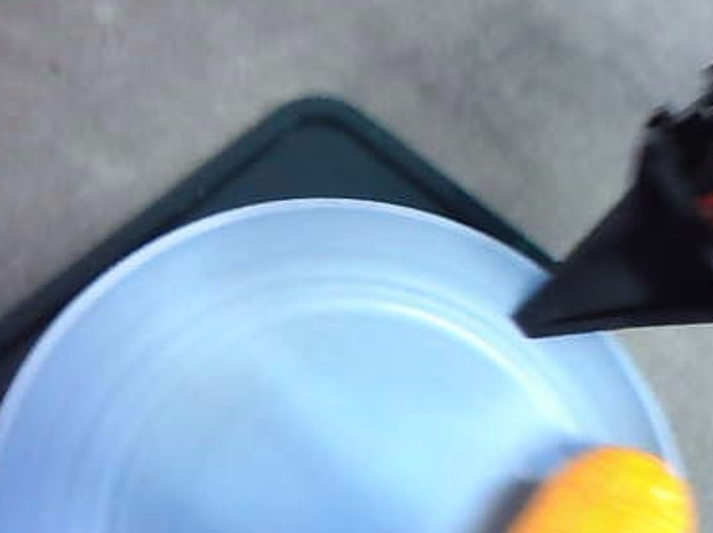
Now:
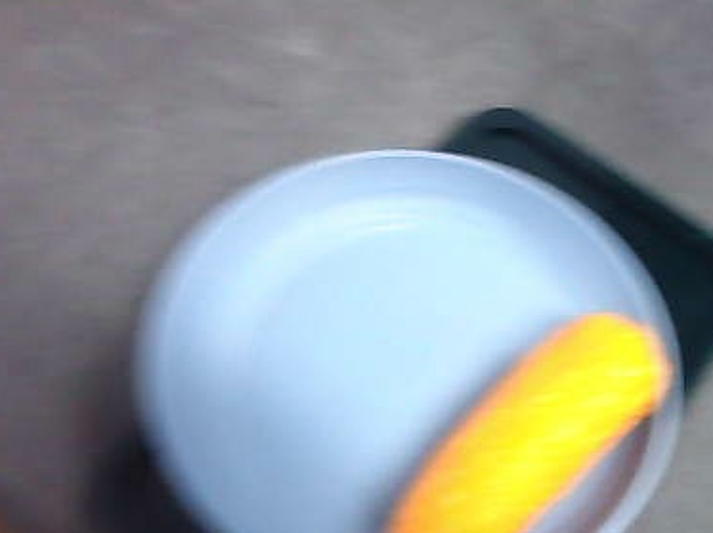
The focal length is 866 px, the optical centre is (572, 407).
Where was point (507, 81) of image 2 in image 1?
[333, 70]
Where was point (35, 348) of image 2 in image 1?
out of view
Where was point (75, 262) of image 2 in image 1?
out of view
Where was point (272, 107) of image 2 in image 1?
[67, 72]
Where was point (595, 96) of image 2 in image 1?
[425, 95]
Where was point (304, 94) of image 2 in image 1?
[105, 61]
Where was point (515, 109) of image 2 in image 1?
[339, 100]
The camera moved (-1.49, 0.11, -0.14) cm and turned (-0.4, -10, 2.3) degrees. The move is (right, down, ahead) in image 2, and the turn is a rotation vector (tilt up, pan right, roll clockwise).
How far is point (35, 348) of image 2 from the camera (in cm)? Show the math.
Same point in image 1: out of view, so can't triangulate
Depth: about 35.8 cm
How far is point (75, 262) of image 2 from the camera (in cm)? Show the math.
Same point in image 1: out of view, so can't triangulate
Depth: about 37.7 cm
